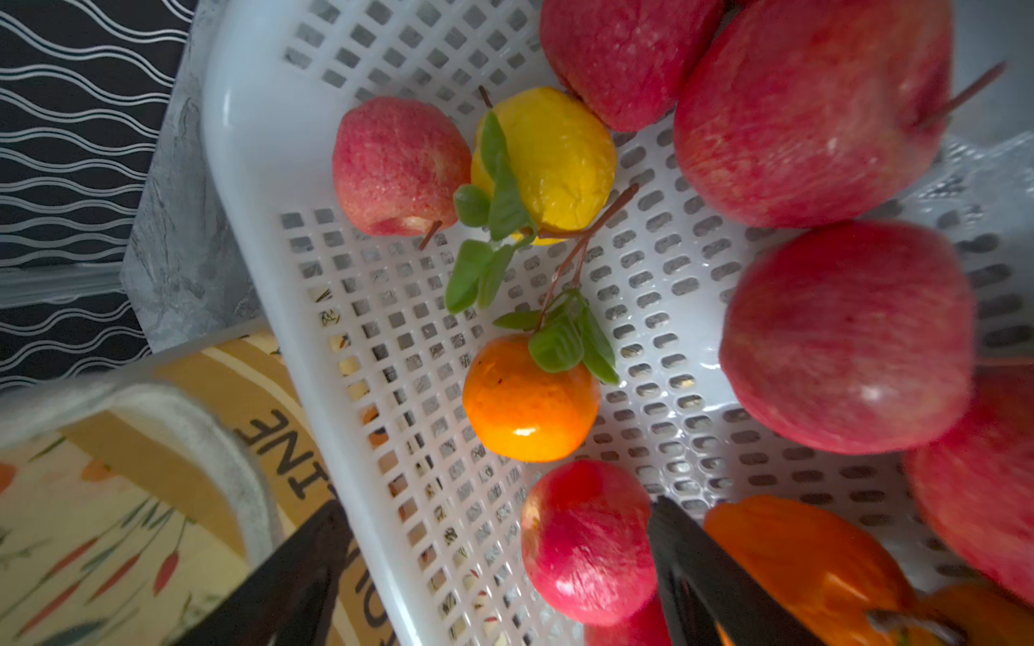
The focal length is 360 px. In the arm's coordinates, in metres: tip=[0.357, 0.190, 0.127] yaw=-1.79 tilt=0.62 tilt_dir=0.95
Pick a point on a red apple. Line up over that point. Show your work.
Red apple: pixel (587, 542)
Spot straight below the gripper: (576, 419)
Offset right in the picture ≈ 0.008 m
Offset up in the picture ≈ -0.048 m
Picture right, in the arm's axes = (cos(yaw), sin(yaw)) = (cos(-1.79), sin(-1.79)) = (-0.217, -0.976)
Picture up, in the arm's axes = (-sin(yaw), cos(yaw)) = (0.976, -0.217)
Move = offset right · picture right + offset up · picture up = 0.008 · (-0.217, -0.976) + (-0.048) · (0.976, -0.217) = (-0.049, 0.003) m
Target = tip + move = (0.357, 0.190) + (-0.049, 0.003) = (0.308, 0.193) m
Distance to move = √((-0.049)² + 0.003²) = 0.049 m
Lined up to begin with (within 0.02 m)? 0.049 ≥ 0.02, so no
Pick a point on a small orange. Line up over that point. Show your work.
Small orange: pixel (532, 403)
Spot straight below the gripper: (576, 419)
Offset right in the picture ≈ -0.015 m
Offset up in the picture ≈ 0.007 m
Picture right, in the arm's axes = (cos(yaw), sin(yaw)) = (cos(-1.79), sin(-1.79)) = (-0.217, -0.976)
Picture up, in the arm's axes = (-sin(yaw), cos(yaw)) = (0.976, -0.217)
Move = offset right · picture right + offset up · picture up = -0.015 · (-0.217, -0.976) + 0.007 · (0.976, -0.217) = (0.010, 0.013) m
Target = tip + move = (0.357, 0.190) + (0.010, 0.013) = (0.367, 0.203) m
Distance to move = √(0.010² + 0.013²) = 0.016 m
Lined up to begin with (within 0.02 m)? 0.016 < 0.02, so yes
